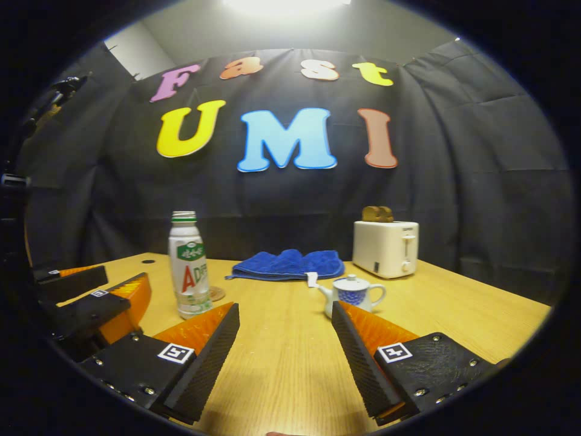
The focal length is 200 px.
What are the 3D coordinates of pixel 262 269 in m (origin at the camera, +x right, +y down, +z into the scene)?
(-0.076, 0.160, 0.503)

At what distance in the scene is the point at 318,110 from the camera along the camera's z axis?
677 millimetres

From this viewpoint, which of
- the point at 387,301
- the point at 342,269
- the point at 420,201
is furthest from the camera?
the point at 420,201

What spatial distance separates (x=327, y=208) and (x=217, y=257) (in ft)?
1.51

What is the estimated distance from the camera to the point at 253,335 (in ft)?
0.73

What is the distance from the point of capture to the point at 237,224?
0.68 m

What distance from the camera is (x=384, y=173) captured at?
673 mm

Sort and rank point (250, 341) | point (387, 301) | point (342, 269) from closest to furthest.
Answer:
point (250, 341) → point (387, 301) → point (342, 269)

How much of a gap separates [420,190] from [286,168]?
0.55 metres

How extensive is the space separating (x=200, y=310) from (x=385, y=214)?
531 mm

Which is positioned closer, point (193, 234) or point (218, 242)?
point (193, 234)

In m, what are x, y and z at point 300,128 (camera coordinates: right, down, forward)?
(0.042, -0.392, 0.673)

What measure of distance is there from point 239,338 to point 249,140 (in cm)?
70.5

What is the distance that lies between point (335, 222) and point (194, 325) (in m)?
0.62

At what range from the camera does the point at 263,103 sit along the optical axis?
685 mm

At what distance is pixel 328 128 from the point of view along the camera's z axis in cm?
67.2

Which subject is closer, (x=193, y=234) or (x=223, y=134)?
(x=193, y=234)

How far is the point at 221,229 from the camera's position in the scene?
681 mm

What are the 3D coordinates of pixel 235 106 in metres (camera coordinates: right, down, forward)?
(-0.233, -0.556, 0.685)

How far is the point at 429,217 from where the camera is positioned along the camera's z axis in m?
0.62

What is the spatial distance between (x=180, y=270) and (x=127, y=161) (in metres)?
0.84

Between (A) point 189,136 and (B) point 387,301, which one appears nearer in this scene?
(B) point 387,301

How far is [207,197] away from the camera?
677 mm
